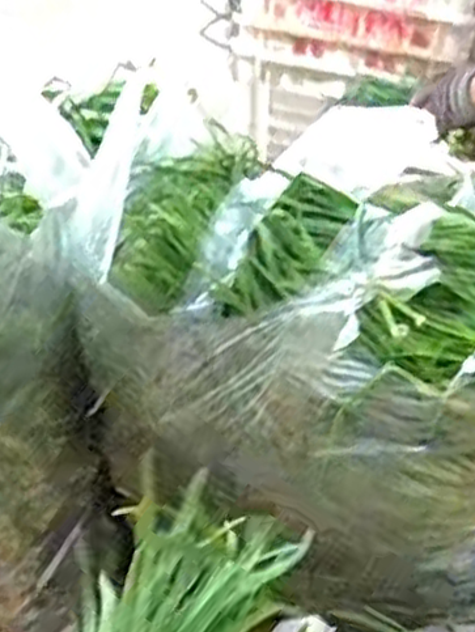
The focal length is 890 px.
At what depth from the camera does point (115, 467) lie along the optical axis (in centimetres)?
96.3

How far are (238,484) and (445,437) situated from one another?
222 mm

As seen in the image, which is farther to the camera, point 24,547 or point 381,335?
point 24,547

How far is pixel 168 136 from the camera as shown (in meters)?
1.10

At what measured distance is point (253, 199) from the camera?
0.97m

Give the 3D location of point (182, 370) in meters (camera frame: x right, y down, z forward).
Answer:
(-0.055, 0.056, 0.896)

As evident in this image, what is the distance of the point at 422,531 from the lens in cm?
85.8

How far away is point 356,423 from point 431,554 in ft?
0.54

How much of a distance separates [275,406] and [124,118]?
374mm

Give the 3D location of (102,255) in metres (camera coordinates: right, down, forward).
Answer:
(-0.131, -0.057, 0.897)

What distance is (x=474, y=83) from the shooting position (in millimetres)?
1795

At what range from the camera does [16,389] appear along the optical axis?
2.807 ft

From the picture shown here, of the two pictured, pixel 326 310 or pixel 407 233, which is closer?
pixel 326 310

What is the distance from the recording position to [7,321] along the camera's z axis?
0.82 m

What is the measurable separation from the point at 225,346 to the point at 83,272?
0.519ft

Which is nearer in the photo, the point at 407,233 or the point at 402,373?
the point at 402,373

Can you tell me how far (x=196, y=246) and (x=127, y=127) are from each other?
0.591 feet

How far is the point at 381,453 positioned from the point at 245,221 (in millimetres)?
277

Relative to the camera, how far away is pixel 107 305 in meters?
0.91

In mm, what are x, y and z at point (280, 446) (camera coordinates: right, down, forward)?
(42, 129, 870)

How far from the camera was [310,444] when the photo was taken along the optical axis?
2.809ft
